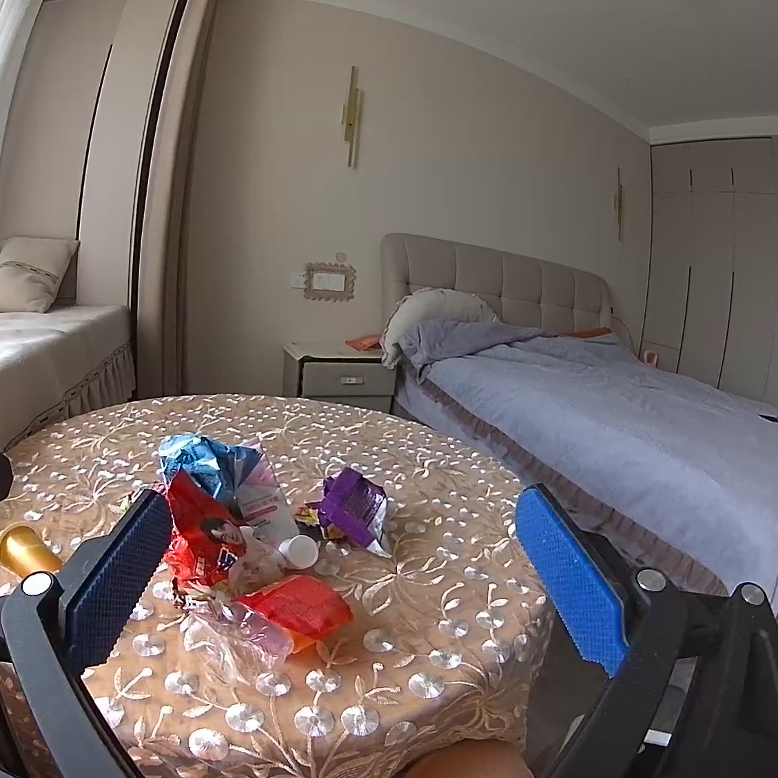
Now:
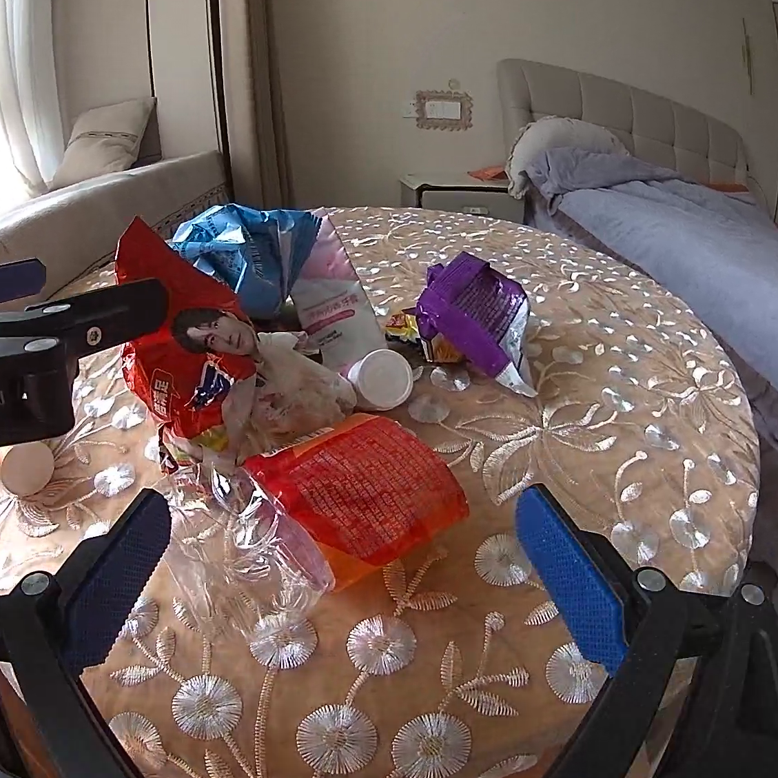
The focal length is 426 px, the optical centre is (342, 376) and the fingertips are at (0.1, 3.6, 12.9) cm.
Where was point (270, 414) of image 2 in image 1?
[245, 573]
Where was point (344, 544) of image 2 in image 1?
[297, 629]
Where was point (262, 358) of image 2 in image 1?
[245, 545]
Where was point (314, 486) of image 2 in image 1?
[277, 606]
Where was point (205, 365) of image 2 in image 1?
[220, 549]
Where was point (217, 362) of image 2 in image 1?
[227, 548]
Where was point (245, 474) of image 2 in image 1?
[239, 604]
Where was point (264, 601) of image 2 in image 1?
[258, 667]
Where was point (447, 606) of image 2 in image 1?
[352, 662]
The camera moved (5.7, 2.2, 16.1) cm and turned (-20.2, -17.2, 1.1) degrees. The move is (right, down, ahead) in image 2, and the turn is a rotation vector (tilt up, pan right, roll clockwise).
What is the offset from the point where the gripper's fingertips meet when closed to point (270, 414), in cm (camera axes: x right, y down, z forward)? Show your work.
Same point in image 1: (245, 573)
Lens distortion: too large to triangulate
Estimated depth ≈ 17.0 cm
Right of the camera = (x - centre x) · depth / focal length = (270 - 342) · 17.0 / 426 = -2.9 cm
Down from the camera = (y - centre y) · depth / focal length = (414 - 376) · 17.0 / 426 = 1.5 cm
From the fingertips = (right, down, depth) - fingertips = (-2.9, 1.5, 17.0) - (0.1, 3.6, 12.9) = (-3.0, -2.1, 4.1) cm
Between the fingers? no
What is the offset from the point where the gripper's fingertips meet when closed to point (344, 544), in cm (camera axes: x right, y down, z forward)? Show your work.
Same point in image 1: (297, 629)
Lens distortion: too large to triangulate
Estimated depth ≈ 12.5 cm
Right of the camera ≈ 0.1 cm
Down from the camera ≈ 5.2 cm
From the fingertips = (right, down, depth) - fingertips = (0.1, 5.2, 12.5) - (0.1, 3.6, 12.9) = (0.0, 1.6, -0.4) cm
Between the fingers? maybe
